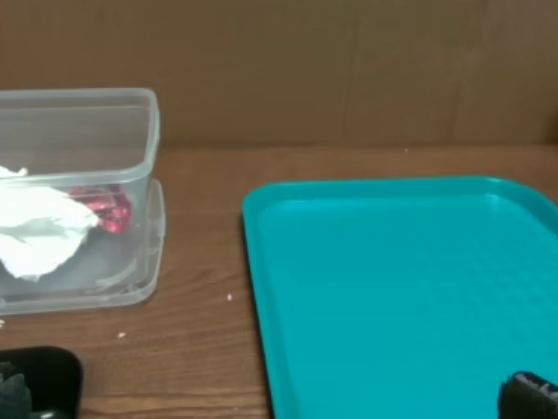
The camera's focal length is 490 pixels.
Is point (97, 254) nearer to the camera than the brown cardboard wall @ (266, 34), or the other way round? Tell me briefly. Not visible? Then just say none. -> Closer: point (97, 254)
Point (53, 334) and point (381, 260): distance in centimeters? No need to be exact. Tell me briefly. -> Around 26 centimetres, point to point.
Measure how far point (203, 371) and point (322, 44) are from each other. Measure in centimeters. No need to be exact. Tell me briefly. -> Roughly 40 centimetres.
